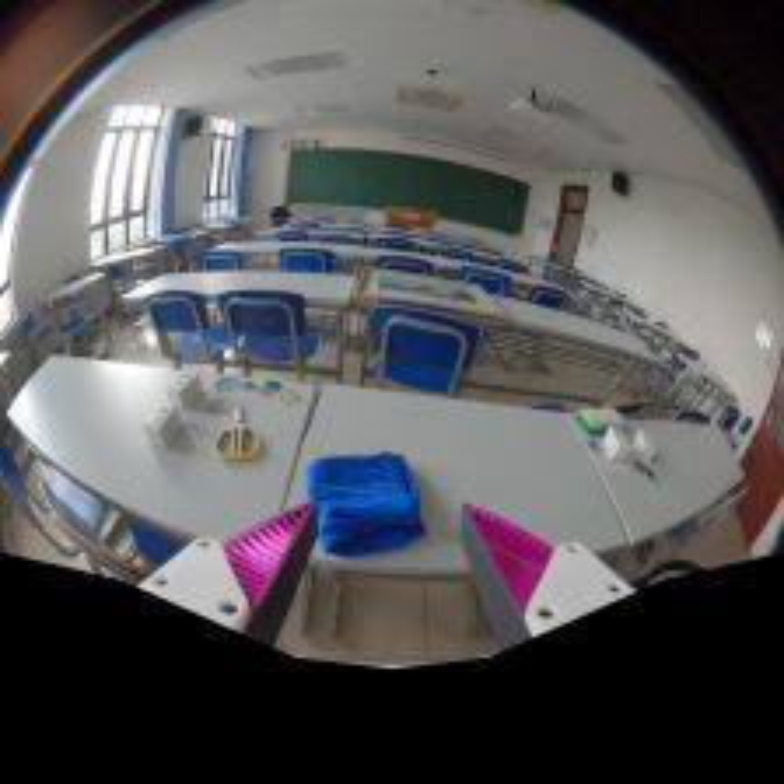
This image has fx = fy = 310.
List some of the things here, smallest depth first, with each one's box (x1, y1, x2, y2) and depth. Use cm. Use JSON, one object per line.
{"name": "blue towel", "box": [304, 452, 427, 556], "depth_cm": 38.5}
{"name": "white box", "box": [144, 406, 182, 444], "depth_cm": 42.5}
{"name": "yellow scissors", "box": [217, 402, 262, 462], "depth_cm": 47.3}
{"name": "white box", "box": [168, 371, 203, 406], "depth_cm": 52.9}
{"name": "blue chair", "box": [374, 308, 480, 396], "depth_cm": 111.6}
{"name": "blue chair", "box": [217, 290, 318, 382], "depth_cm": 115.3}
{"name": "blue chair", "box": [144, 290, 231, 374], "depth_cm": 115.4}
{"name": "framed picture", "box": [357, 270, 504, 318], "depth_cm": 129.3}
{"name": "blue chair", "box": [200, 252, 245, 273], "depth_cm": 171.4}
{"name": "blue chair", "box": [374, 256, 434, 276], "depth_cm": 180.7}
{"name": "blue chair", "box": [280, 248, 336, 273], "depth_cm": 189.1}
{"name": "blue chair", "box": [458, 266, 511, 298], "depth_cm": 196.5}
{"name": "blue chair", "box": [528, 287, 570, 312], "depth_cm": 203.0}
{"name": "orange wooden podium", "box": [385, 206, 438, 228], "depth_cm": 511.4}
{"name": "green chalkboard", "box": [287, 150, 528, 234], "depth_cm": 579.9}

